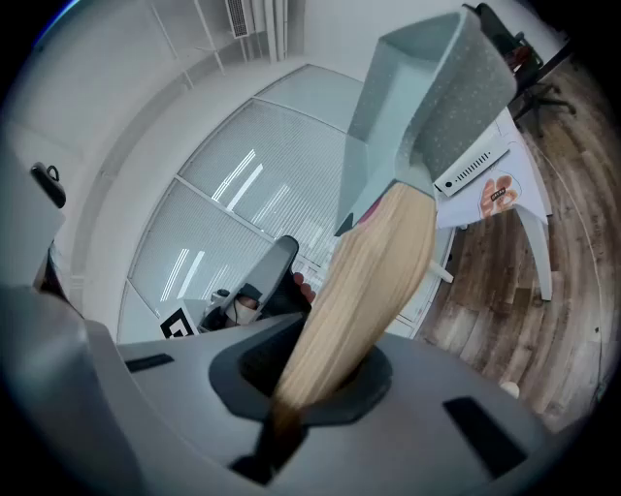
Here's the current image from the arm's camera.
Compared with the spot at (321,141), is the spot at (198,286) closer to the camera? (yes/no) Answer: yes
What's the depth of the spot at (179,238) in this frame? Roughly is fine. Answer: around 93 centimetres
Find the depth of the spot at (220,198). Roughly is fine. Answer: around 98 centimetres
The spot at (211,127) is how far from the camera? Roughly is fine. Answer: around 102 centimetres
